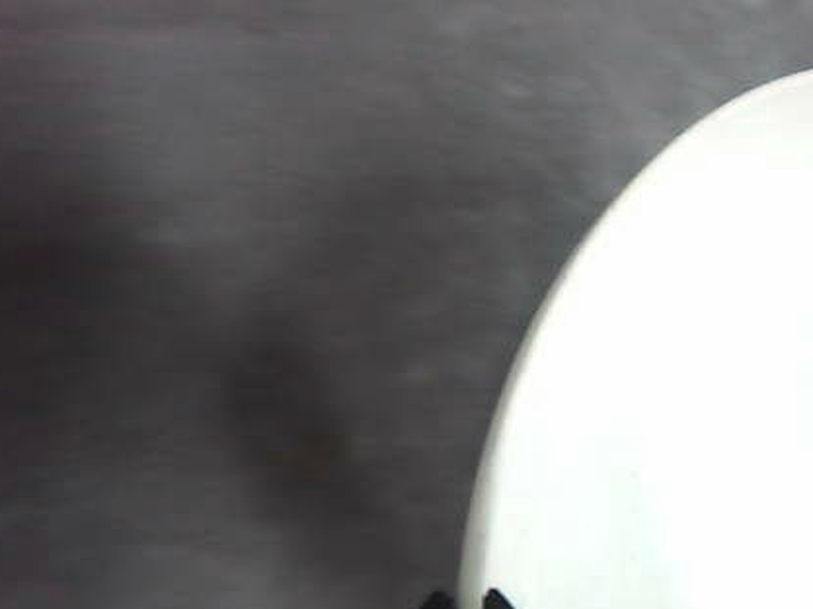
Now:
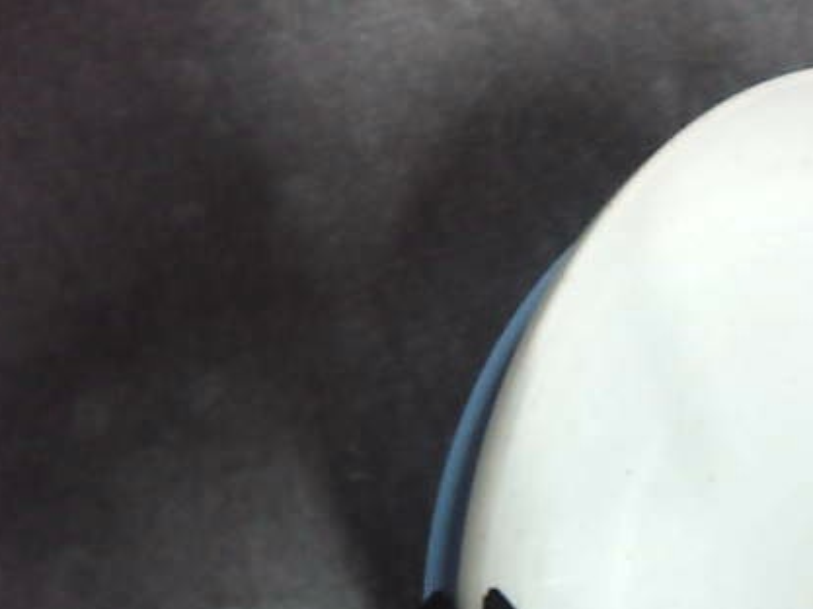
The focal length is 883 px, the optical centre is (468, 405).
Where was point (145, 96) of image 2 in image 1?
[450, 229]
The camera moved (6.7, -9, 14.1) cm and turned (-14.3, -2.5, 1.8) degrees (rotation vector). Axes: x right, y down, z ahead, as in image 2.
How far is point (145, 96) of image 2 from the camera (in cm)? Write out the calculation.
Match in image 1: (450, 229)
Lens distortion: small
With the camera's turn undone = (450, 229) rotated by (14.3, 2.5, -1.8) degrees = (479, -17)
Parallax in x = 479 - 145 = 334 px
Pixels from centre = 479 - 468 = 11 px
Depth = (focal length * move right - pixels from centre * move ahead) / parallax = (883 * 6.7 - 11 * 14.1) / 334 = (5916.1 - 155.1) / 334 = 5761 / 334 = 17.2 cm
